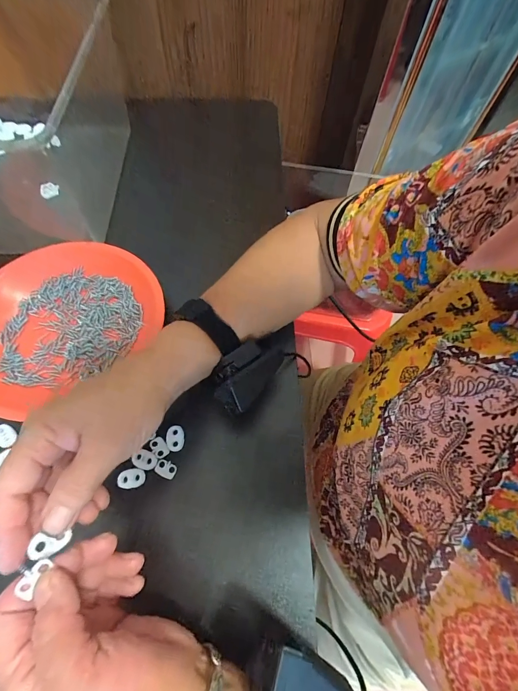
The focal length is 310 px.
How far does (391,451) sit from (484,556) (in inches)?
2.94

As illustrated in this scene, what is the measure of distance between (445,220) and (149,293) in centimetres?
27.0

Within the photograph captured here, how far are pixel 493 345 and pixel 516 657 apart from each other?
158 millimetres

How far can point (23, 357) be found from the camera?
0.311 metres

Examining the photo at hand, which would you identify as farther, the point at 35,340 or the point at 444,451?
the point at 35,340

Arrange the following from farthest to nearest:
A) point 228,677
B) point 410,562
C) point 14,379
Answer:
1. point 14,379
2. point 410,562
3. point 228,677

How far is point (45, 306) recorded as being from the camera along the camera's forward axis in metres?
0.337

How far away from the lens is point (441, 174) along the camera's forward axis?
0.208m

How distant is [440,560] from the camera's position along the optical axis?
189mm

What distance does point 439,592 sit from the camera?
18.8 centimetres

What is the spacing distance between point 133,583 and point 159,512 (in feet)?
0.317

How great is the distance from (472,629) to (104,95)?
25.73 inches

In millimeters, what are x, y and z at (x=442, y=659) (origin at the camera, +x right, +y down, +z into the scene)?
(106, 181, 179)

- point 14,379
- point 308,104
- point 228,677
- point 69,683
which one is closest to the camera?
point 69,683

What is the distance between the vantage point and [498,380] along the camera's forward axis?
169 mm

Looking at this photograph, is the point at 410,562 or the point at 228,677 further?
the point at 410,562

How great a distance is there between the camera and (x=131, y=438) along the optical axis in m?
0.201

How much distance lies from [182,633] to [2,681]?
3.55 inches

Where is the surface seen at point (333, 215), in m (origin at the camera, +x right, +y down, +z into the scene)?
(0.068, -0.118, 0.283)

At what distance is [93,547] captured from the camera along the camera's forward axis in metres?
0.196

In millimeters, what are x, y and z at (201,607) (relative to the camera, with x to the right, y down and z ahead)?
(-47, 215, 255)

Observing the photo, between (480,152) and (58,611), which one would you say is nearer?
(58,611)

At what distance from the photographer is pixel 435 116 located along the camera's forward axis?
0.720 metres
